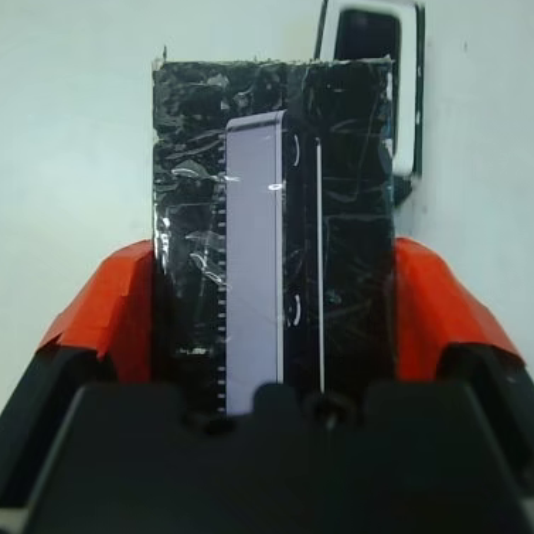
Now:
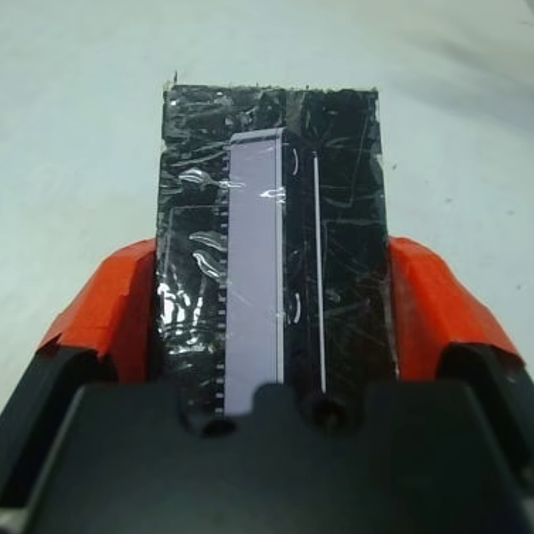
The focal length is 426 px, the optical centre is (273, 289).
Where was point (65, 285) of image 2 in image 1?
hidden
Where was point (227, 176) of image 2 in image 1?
moved
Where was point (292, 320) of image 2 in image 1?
moved
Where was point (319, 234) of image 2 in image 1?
moved
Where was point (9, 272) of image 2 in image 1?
[137, 162]
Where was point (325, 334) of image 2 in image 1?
moved
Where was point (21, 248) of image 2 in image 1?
[143, 143]
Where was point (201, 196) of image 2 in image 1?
moved
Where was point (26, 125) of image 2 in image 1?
[129, 37]
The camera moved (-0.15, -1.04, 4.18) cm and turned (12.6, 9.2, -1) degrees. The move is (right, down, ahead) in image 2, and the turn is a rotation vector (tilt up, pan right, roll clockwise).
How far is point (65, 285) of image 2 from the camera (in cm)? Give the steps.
Match in image 1: hidden, so can't triangulate
Estimated depth ≈ 14.0 cm
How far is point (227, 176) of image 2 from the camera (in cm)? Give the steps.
Match in image 1: it moved, so can't triangulate
Estimated depth ≈ 11.5 cm
